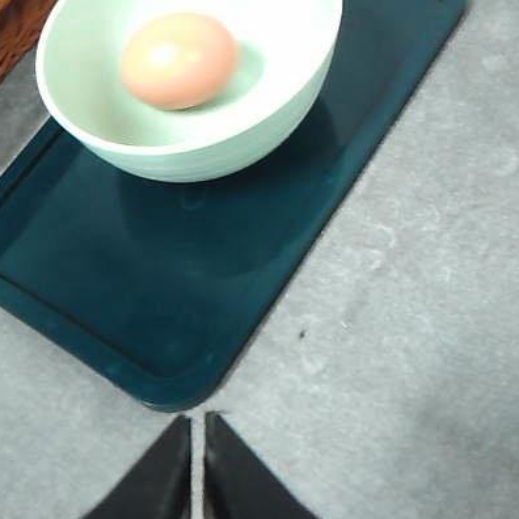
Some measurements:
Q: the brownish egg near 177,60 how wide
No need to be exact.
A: 6 cm
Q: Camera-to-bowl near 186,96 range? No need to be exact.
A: 28 cm
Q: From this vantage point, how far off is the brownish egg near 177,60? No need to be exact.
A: 27 cm
